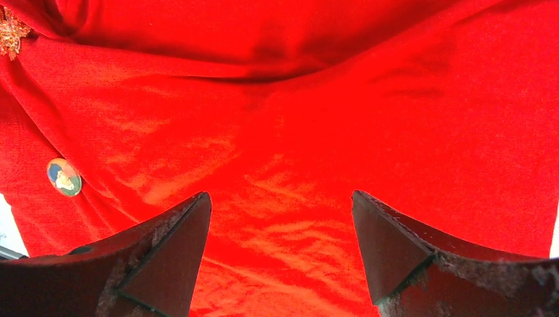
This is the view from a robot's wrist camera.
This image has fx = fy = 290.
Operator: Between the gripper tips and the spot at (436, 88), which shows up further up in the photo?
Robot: The spot at (436, 88) is further up in the photo.
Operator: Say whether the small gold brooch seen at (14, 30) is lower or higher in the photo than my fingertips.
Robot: The small gold brooch seen at (14, 30) is higher in the photo.
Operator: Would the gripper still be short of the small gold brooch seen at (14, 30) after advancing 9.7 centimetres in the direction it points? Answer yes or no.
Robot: yes
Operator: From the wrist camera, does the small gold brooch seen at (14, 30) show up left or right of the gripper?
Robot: With respect to the fingers, the small gold brooch seen at (14, 30) is located on the left.
